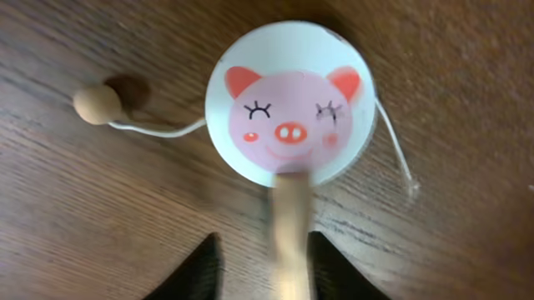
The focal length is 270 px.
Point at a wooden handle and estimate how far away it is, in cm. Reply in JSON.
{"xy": [292, 192], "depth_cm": 8.9}
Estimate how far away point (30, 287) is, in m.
0.12
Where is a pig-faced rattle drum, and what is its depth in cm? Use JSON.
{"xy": [292, 101], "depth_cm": 7.4}
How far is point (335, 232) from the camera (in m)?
0.11
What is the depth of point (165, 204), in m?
0.10
